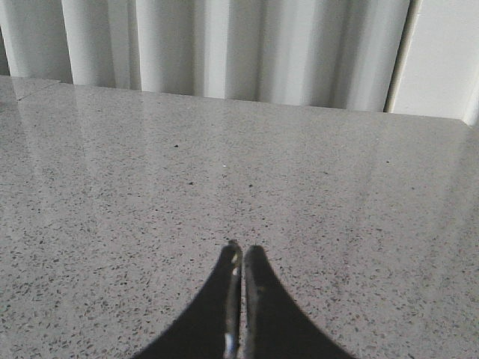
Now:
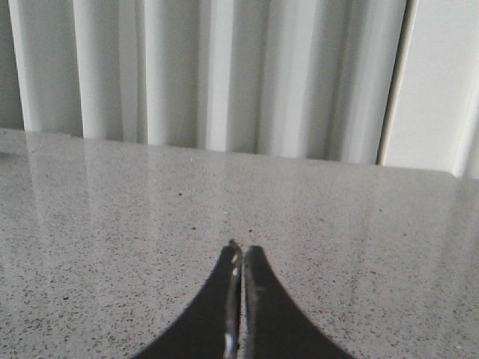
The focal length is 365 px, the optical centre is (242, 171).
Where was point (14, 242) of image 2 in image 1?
[1, 199]
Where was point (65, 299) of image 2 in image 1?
[55, 261]
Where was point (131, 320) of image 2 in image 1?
[125, 283]
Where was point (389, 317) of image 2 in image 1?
[395, 278]
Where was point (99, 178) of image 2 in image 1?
[91, 128]
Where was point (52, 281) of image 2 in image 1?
[41, 242]
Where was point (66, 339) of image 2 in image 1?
[56, 305]
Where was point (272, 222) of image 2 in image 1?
[273, 176]
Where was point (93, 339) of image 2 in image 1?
[85, 304]
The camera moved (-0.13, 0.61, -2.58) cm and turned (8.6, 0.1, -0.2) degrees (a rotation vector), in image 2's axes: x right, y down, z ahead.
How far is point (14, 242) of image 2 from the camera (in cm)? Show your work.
In image 1: (1, 199)
Lens distortion: small
Corrected for the turn = (1, 199) rotated by (-8.6, -0.1, 0.2) degrees = (-6, 254)
Disparity in x = -6 - 14 = -20 px
Pixels from centre = -6 - 242 = -248 px
Depth = (focal length × move right - pixels from centre × move ahead) / disparity = (365 × (-0.13) - (-248) × (-2.58)) / (-20) = (-47.45 - 639.84) / (-20) = -687.29 / (-20) = 34.4 cm
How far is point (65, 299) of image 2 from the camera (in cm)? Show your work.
In image 1: (55, 261)
Lens distortion: small
Corrected for the turn = (55, 261) rotated by (-8.6, -0.1, 0.2) degrees = (44, 321)
Disparity in y = 321 - 299 = 22 px
Pixels from centre = 321 - 171 = 150 px
Depth = (focal length × move down - pixels from centre × move ahead) / disparity = (365 × 0.61 - 150 × (-2.58)) / 22 = (222.65 - (-387)) / 22 = 609.65 / 22 = 27.7 cm
